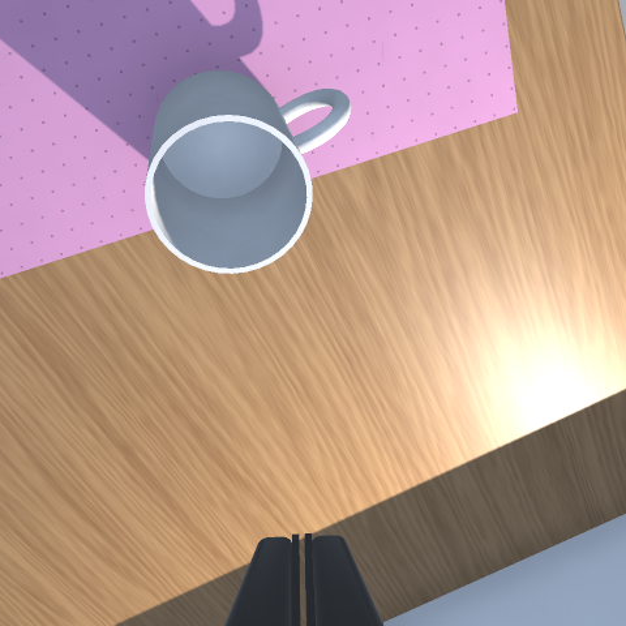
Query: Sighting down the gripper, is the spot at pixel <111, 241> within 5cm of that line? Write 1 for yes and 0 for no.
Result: 0
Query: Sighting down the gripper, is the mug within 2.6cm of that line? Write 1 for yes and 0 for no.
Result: 0
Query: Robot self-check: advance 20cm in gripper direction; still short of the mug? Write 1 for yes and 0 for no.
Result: 1
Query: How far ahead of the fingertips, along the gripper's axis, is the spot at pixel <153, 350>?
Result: 39.1cm.
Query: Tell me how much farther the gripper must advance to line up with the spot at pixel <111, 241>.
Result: 36.6cm.
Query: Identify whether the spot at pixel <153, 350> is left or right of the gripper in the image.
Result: Left.
